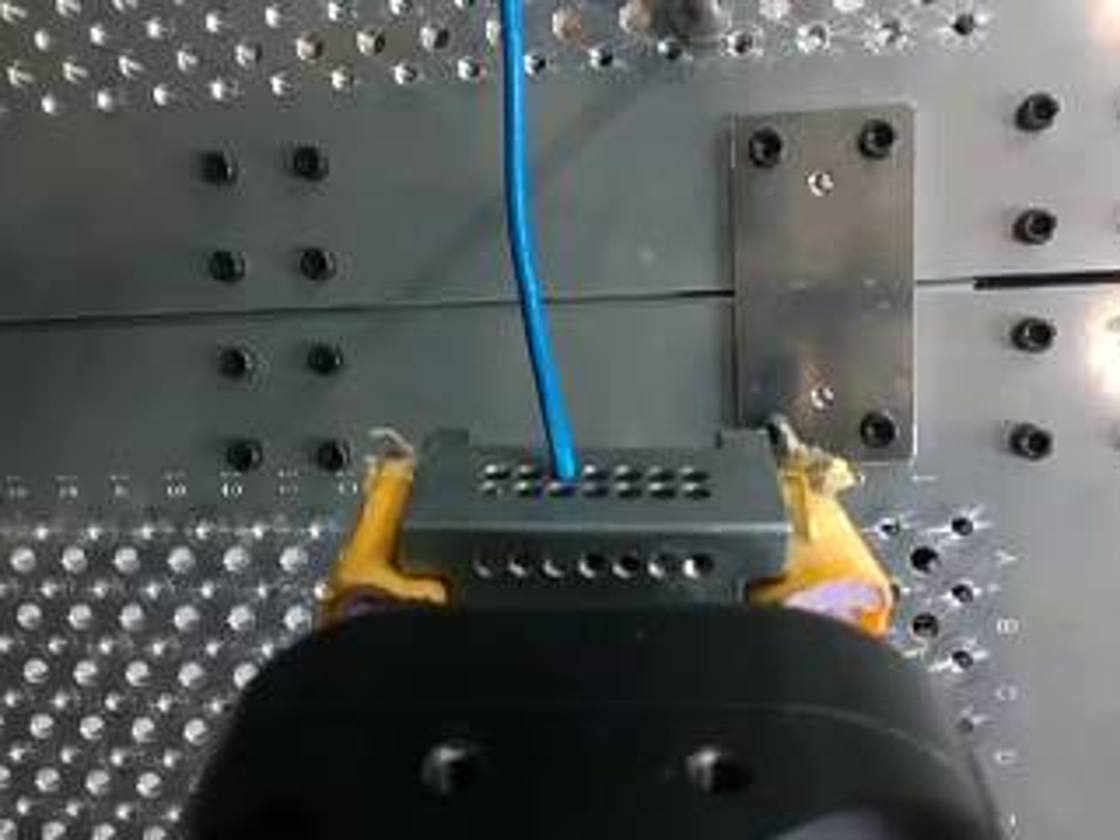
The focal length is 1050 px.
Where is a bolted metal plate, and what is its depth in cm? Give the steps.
Location: (824, 278)
Edges: (736, 283), (911, 283)
Apparent size = 911 − 736 = 175 px
Actual size ≈ 5.0 cm
Distance = focal length × actual size / apparent size = 1050 × 5.0 / 175 = 30.0 cm
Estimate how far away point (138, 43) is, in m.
0.344
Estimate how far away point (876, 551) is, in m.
0.319
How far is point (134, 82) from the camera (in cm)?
34.1
